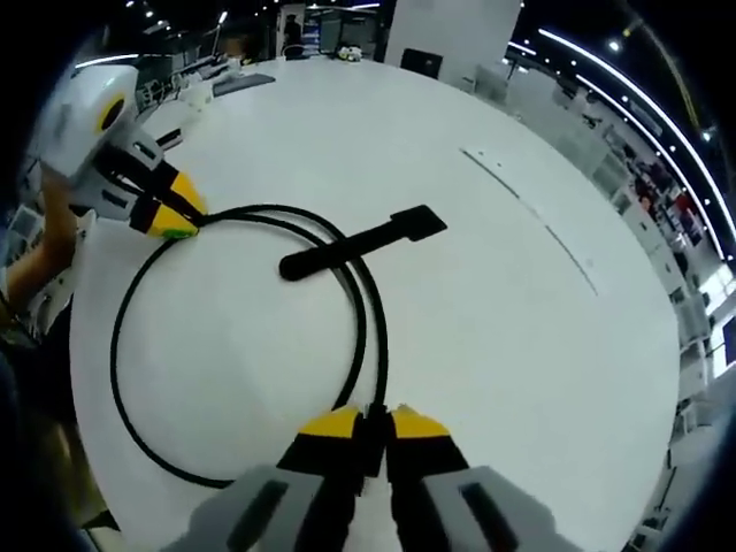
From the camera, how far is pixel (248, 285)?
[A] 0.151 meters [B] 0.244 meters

A

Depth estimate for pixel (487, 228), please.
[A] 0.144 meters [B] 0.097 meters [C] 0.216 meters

C

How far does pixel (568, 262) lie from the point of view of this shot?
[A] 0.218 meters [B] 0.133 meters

A

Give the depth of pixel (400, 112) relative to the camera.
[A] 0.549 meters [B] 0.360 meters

B

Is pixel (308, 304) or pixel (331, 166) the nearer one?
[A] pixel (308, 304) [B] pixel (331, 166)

A

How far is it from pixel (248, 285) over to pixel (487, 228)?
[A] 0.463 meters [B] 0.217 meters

B

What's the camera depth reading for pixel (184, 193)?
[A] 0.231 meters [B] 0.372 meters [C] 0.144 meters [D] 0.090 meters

C

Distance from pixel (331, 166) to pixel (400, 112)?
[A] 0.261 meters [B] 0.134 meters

A

